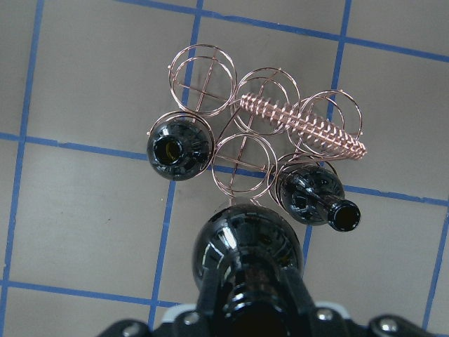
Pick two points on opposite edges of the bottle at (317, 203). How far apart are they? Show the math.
Real size ≈ 6.7 cm
Opposite edges: (313, 225), (325, 168)
Apparent size = √((325 − 313)² + (225 − 168)²) = 58 px
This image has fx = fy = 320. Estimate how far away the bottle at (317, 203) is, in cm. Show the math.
Depth = focal length × real size / apparent size = 320 × 6.7 / 58 = 37.0 cm
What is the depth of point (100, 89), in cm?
51.4
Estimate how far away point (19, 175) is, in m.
0.518
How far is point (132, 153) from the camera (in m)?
0.525
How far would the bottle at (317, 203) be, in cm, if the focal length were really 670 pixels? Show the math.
Depth = focal length × real size / apparent size = 670 × 6.7 / 58 = 77.4 cm
